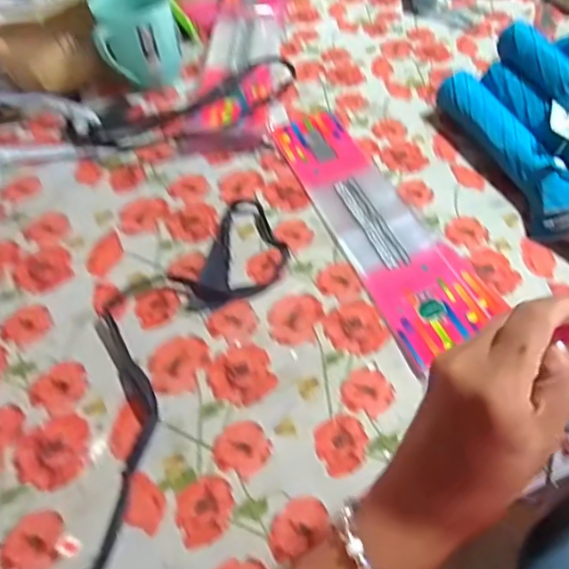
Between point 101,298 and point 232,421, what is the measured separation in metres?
0.17

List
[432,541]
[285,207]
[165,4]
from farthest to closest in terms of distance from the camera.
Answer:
[165,4], [285,207], [432,541]

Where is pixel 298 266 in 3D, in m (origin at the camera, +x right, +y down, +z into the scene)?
(0.016, -0.017, 0.489)

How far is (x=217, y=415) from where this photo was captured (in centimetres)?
41.7

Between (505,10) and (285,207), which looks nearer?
(285,207)

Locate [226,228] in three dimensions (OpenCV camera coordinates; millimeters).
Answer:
(-51, -55, 525)

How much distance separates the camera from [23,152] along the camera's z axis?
2.035ft

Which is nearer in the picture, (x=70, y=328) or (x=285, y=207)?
(x=70, y=328)

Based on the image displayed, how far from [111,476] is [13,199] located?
31.4 cm

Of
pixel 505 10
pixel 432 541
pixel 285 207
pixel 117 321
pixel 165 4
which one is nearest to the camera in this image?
pixel 432 541

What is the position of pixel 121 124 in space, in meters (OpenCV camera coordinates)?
(-0.179, -0.185, 0.640)

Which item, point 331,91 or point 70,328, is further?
point 331,91

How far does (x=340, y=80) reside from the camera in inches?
25.90

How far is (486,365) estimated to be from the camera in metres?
0.22

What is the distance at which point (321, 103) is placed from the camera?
629mm

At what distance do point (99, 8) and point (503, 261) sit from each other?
0.51m

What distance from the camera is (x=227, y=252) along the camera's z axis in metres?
0.51

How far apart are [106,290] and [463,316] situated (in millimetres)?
306

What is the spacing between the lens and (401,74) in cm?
65.5

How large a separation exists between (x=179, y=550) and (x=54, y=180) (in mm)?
391

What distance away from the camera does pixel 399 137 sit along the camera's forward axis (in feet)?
1.90

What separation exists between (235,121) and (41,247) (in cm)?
22.8

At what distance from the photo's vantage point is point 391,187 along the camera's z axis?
0.53m
